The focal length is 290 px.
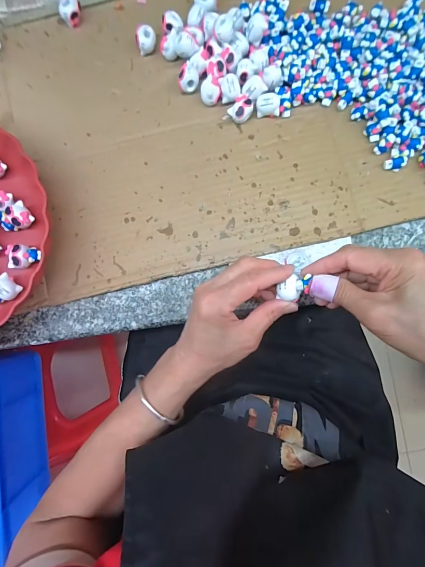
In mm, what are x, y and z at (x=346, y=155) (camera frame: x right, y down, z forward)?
(152, -145, 335)

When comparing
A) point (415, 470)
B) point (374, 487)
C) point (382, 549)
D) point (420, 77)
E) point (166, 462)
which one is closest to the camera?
point (382, 549)

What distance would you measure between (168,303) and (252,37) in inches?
11.98

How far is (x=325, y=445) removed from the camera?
301mm

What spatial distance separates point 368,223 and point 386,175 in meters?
0.058

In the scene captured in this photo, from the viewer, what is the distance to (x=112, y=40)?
1.138 feet

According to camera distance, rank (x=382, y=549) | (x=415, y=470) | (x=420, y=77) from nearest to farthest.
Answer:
(x=382, y=549) < (x=420, y=77) < (x=415, y=470)

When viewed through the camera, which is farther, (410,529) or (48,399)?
(48,399)

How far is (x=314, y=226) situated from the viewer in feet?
1.055

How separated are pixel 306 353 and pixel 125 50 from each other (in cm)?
45.2

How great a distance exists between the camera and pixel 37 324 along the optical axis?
334mm

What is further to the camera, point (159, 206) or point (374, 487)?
point (159, 206)

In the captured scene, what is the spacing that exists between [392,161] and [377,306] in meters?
0.200

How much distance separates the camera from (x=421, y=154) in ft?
1.066

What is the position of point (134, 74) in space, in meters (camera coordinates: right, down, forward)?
(-0.091, -0.244, 0.344)

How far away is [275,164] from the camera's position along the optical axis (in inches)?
13.05

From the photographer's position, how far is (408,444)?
99.3cm

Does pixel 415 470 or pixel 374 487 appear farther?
pixel 415 470

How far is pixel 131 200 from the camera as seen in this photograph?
33.2cm

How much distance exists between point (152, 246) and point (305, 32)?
0.959ft

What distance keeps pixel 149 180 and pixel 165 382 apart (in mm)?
219

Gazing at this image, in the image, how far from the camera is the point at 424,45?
0.318 metres

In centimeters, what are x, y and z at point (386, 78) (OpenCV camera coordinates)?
(19.1, -22.4, 32.3)
